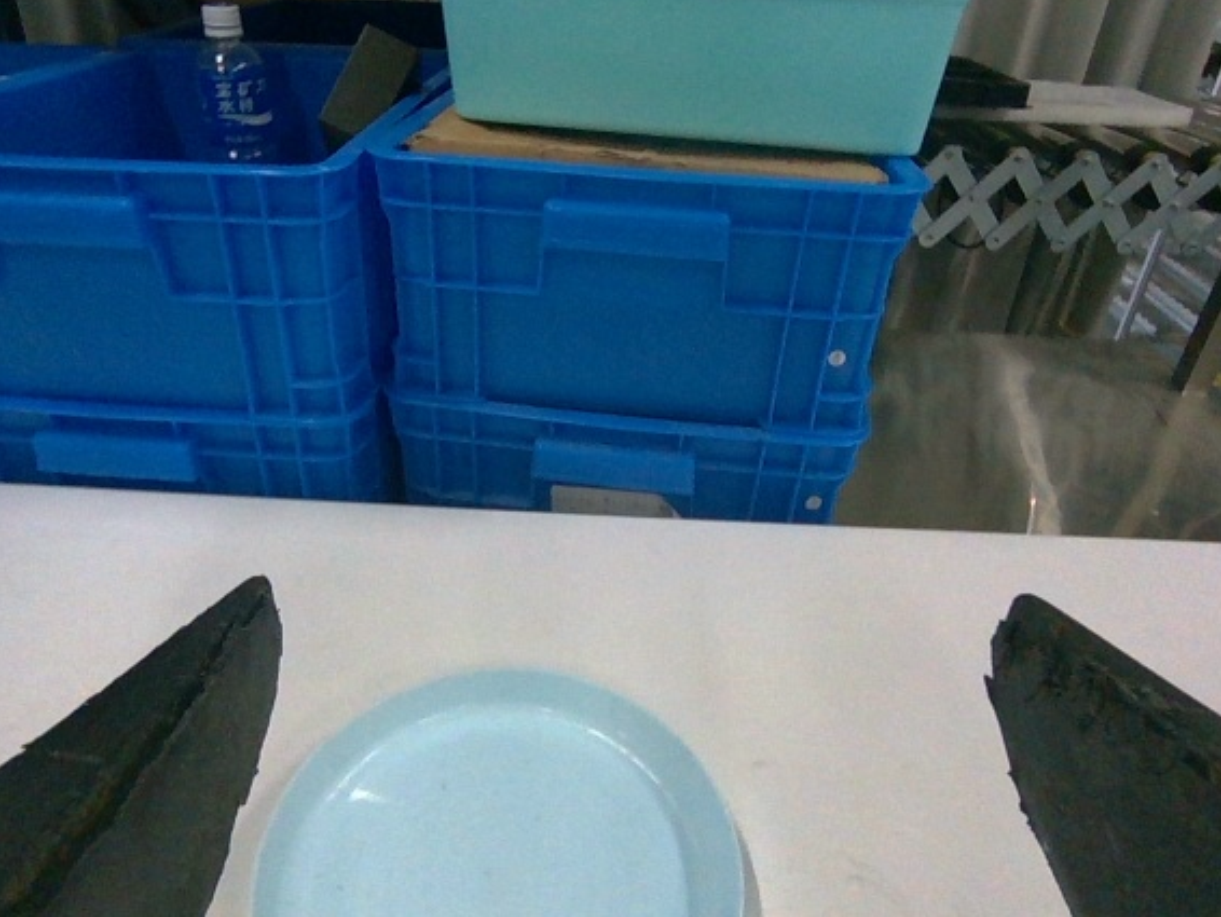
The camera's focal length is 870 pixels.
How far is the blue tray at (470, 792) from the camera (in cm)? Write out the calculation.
Real size: about 17.9 cm
Edge pixels: (285, 792), (717, 792)
Apparent size = 717 - 285 = 432 px
Depth = focal length * real size / apparent size = 870 * 17.9 / 432 = 36.0 cm
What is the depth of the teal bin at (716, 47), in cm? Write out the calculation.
Real size: about 29.9 cm
Edge pixels: (445, 31), (944, 61)
Apparent size = sqrt((944 - 445)^2 + (61 - 31)^2) = 500 px
Depth = focal length * real size / apparent size = 870 * 29.9 / 500 = 52.0 cm
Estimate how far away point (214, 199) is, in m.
0.458
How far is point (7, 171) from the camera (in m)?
0.459
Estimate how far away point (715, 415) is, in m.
0.550
